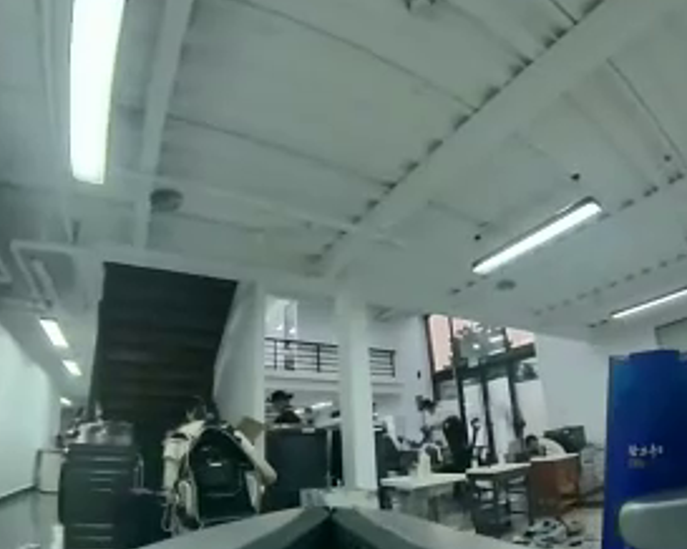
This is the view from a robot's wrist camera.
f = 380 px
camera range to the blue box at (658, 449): 145 mm
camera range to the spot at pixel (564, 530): 3086 mm
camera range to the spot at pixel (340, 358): 3762 mm
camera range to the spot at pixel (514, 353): 5124 mm
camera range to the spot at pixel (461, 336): 5219 mm
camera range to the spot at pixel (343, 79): 2031 mm
